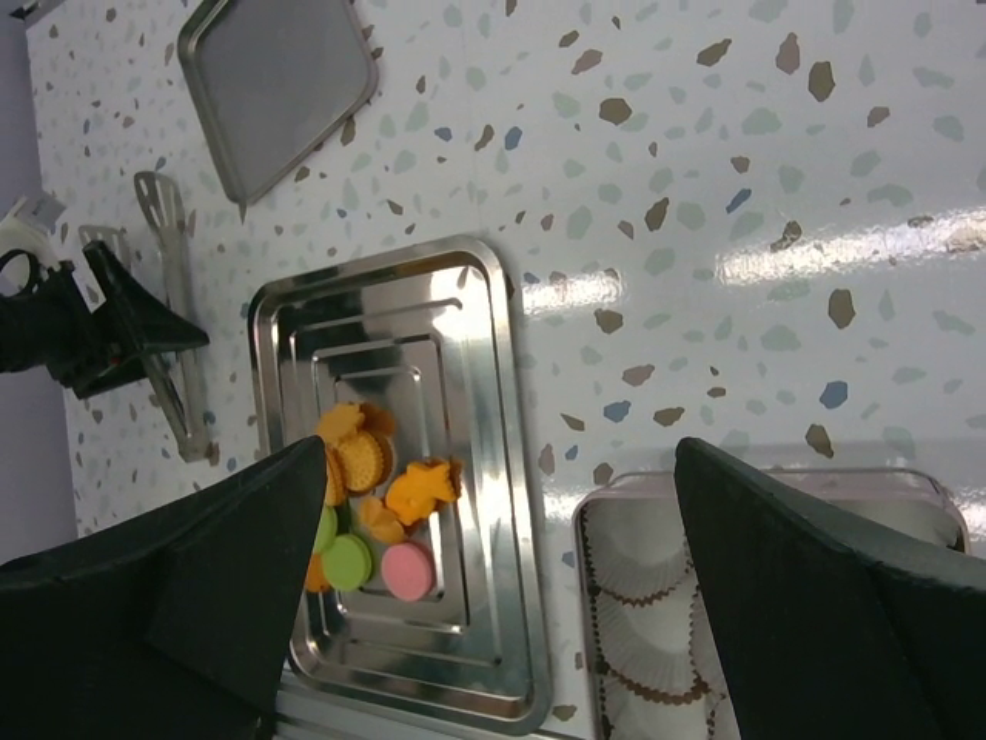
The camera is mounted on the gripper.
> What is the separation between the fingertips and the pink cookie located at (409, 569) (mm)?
338 millimetres
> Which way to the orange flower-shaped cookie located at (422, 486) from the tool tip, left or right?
left
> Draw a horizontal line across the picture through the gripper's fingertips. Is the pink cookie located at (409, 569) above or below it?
below
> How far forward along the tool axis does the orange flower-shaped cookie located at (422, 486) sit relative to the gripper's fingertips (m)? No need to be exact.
0.14 metres
